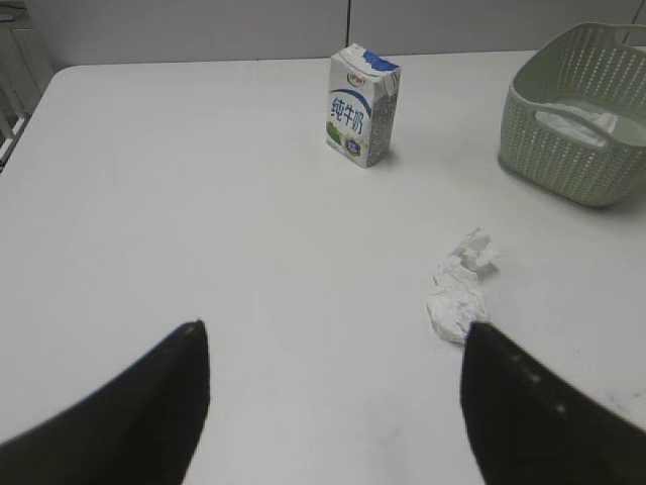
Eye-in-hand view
The range from the camera to the spot at pixel column 415, row 444 is 340 mm.
The real-world distance between the spot at pixel column 240, row 55 and the spot at pixel column 613, row 314 is approximately 524 mm.
In the depth comparison of the spot at pixel column 240, row 55 and the spot at pixel column 108, row 168, the closer one is the spot at pixel column 108, row 168.
